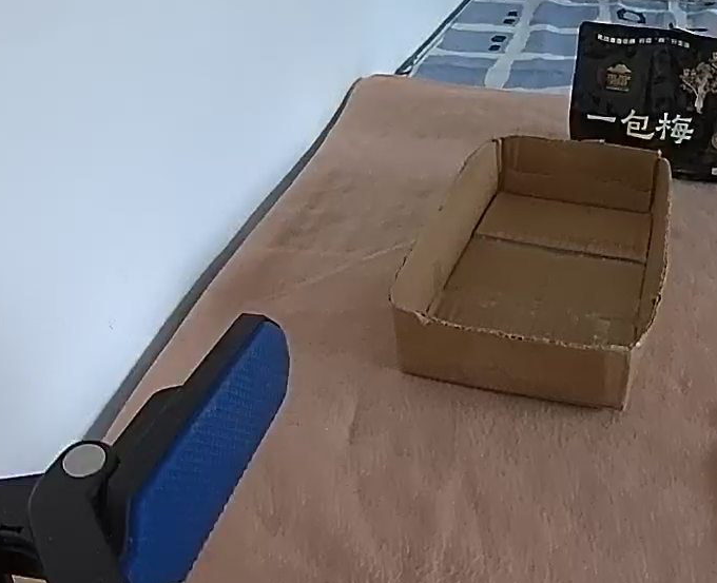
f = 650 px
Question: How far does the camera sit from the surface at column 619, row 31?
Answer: The surface at column 619, row 31 appears at a camera distance of 575mm.

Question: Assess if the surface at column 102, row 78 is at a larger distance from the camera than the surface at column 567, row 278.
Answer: no

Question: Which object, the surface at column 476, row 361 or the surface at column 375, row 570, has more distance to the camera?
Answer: Of the surface at column 476, row 361 and the surface at column 375, row 570, the more distant from the viewpoint is the surface at column 476, row 361.

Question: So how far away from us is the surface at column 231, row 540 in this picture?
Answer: From the lens, the surface at column 231, row 540 is about 378mm away.

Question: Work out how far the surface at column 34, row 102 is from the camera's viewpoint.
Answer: In this image, the depth of the surface at column 34, row 102 is roughly 371mm.

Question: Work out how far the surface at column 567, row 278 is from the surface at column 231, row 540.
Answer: The surface at column 567, row 278 and the surface at column 231, row 540 sit about 327mm from each other.

